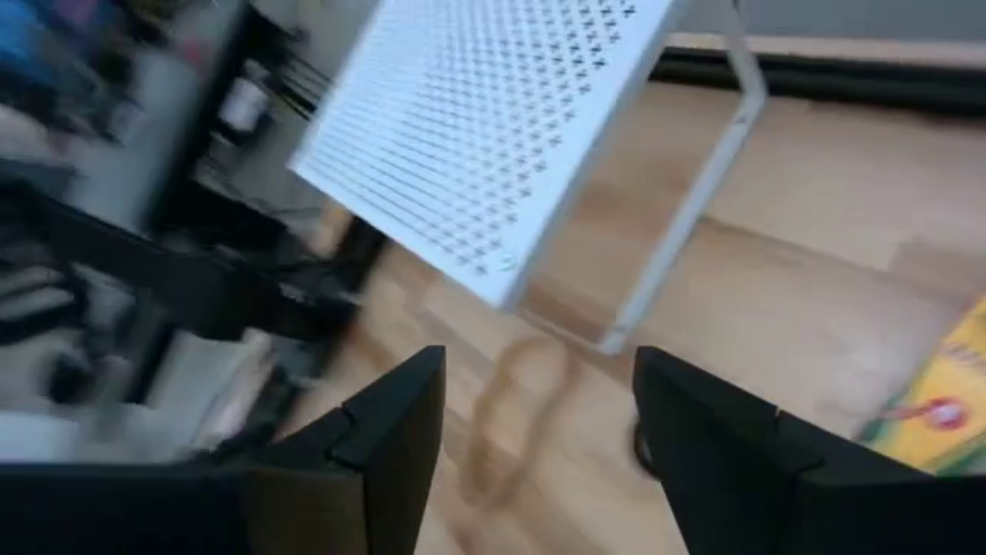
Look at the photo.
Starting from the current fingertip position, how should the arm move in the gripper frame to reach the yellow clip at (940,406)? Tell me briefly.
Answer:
You'd move 200 mm right, 82 mm down and 103 mm forward.
